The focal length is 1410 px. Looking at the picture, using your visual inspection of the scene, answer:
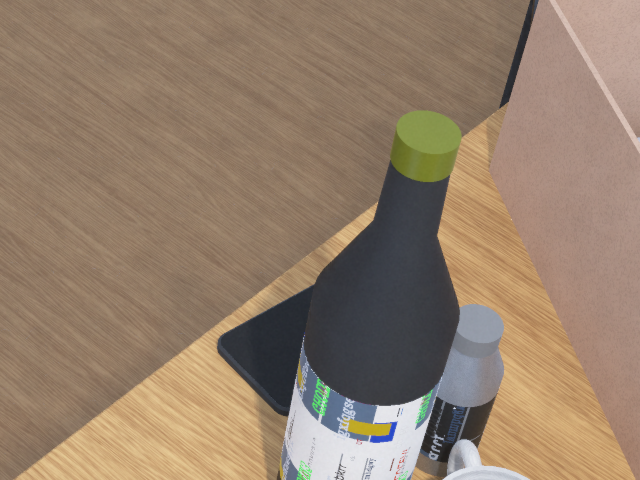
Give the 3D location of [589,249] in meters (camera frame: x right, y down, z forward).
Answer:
(0.178, 0.006, 0.930)

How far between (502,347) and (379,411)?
259 millimetres

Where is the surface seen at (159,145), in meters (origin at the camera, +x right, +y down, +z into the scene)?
(-0.282, -0.166, 2.471)

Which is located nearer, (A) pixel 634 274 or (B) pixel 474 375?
(B) pixel 474 375

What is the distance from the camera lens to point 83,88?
255.2cm

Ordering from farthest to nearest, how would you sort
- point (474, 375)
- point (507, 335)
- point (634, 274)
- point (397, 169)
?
1. point (507, 335)
2. point (634, 274)
3. point (474, 375)
4. point (397, 169)

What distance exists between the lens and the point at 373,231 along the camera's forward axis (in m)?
0.675

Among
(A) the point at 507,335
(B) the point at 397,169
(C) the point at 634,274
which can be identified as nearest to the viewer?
(B) the point at 397,169

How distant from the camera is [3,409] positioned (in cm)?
202.4

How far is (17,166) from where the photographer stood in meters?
2.385

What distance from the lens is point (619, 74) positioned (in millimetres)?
1041

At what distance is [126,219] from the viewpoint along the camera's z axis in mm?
2330

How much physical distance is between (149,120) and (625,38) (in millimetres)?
1589

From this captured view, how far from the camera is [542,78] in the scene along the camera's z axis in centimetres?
98.0

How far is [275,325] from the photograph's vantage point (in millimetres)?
933

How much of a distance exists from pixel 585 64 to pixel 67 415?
1293 millimetres

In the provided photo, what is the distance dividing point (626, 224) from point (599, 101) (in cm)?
8.3

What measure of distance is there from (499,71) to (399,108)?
0.827 ft

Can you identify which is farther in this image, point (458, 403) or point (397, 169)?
point (458, 403)

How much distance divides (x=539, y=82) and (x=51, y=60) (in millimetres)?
1751

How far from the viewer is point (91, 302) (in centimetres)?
219.1

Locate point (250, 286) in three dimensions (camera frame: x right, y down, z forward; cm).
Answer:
(-11.2, 7.5, 226.1)
